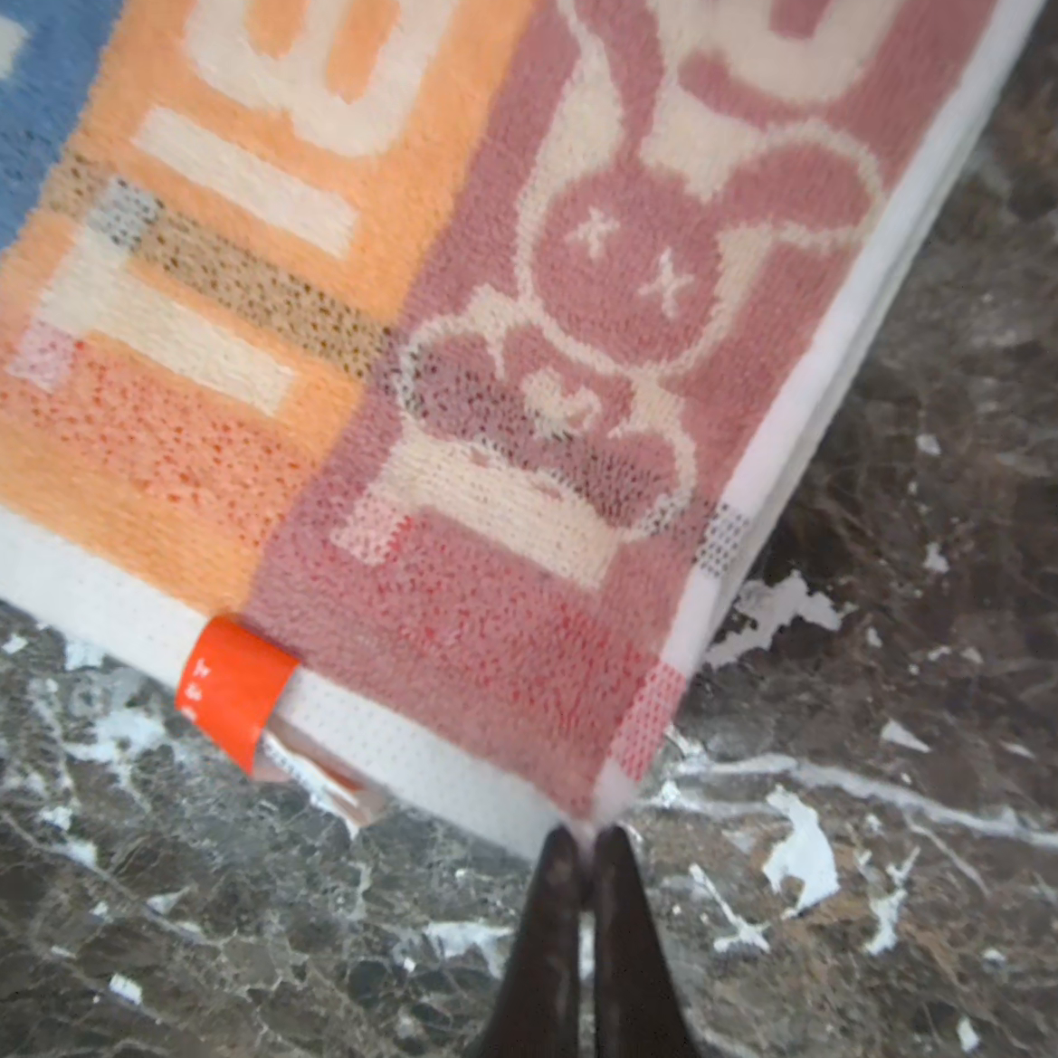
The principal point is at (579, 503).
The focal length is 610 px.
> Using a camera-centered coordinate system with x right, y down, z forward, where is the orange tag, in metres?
[-0.058, 0.025, 0.104]
